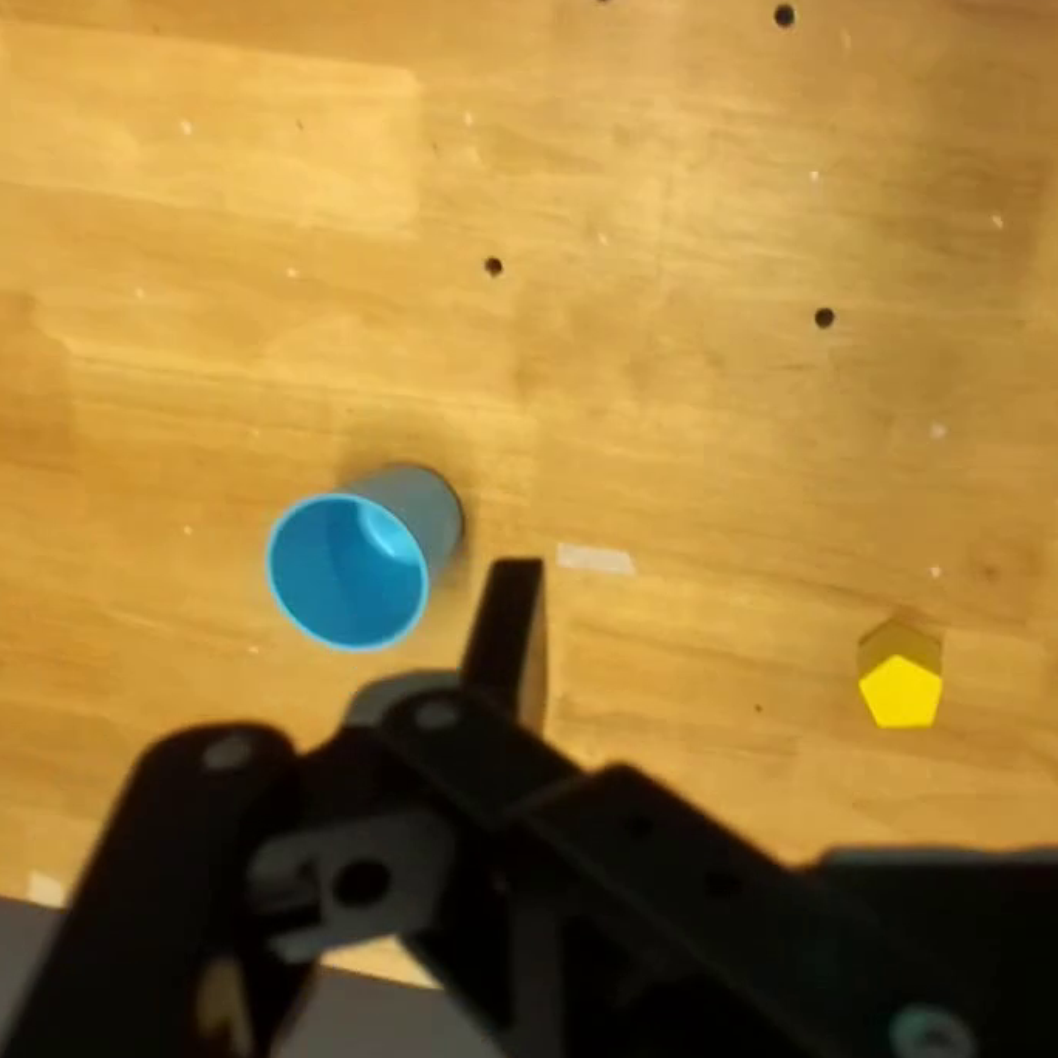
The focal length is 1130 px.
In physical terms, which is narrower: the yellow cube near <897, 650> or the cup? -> yellow cube
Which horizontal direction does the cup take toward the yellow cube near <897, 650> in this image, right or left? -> right
